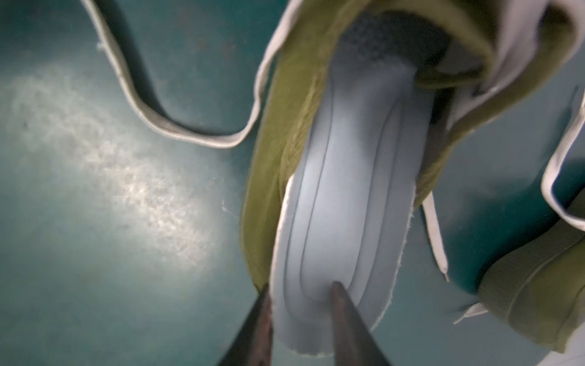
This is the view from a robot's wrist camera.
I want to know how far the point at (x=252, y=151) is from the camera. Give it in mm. 138 mm
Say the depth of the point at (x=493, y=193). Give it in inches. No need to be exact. 9 in
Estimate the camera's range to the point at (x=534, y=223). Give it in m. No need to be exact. 0.25 m
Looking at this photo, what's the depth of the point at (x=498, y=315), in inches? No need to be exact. 9 in
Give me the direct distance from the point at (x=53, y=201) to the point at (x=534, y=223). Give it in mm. 457 mm
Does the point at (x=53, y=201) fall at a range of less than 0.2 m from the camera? yes
